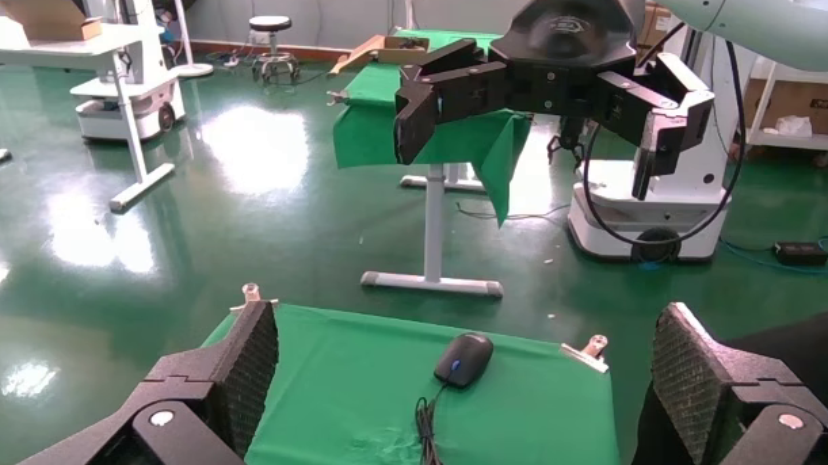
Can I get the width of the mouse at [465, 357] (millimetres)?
Roughly 62 mm
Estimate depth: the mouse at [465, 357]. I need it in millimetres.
Roughly 844 mm
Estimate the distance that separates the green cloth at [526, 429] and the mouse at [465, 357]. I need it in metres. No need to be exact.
Roughly 0.14 m
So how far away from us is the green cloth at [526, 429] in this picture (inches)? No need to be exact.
Roughly 30 in
